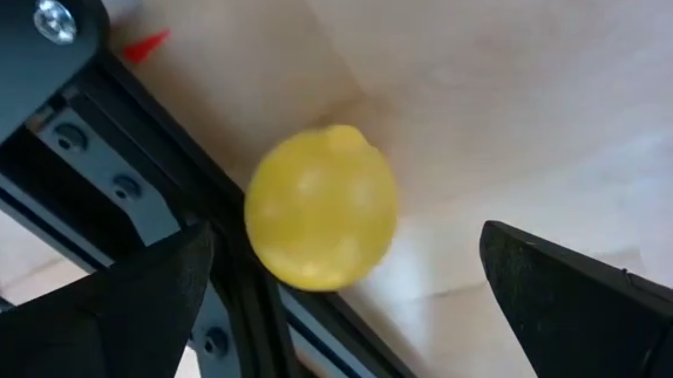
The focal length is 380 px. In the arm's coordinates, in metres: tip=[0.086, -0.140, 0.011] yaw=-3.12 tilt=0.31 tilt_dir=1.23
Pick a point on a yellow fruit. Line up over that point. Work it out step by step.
Yellow fruit: pixel (323, 189)
Going straight down, the gripper lands at: (336, 237)
Error right in the picture ≈ -0.004 m
Error up in the picture ≈ 0.022 m
Picture right, in the arm's axes = (cos(yaw), sin(yaw)) = (cos(-3.12), sin(-3.12)) = (-1.000, -0.022)
Picture up, in the arm's axes = (-sin(yaw), cos(yaw)) = (0.022, -1.000)
Move = error right × picture right + error up × picture up = -0.004 × (-1.000, -0.022) + 0.022 × (0.022, -1.000) = (0.004, -0.022) m
New position = tip + move = (0.086, -0.140) + (0.004, -0.022) = (0.090, -0.162) m
Distance to move = √(0.004² + (-0.022)²) = 0.022 m
Lined up to begin with (within 0.02 m)? 0.022 ≥ 0.02, so no
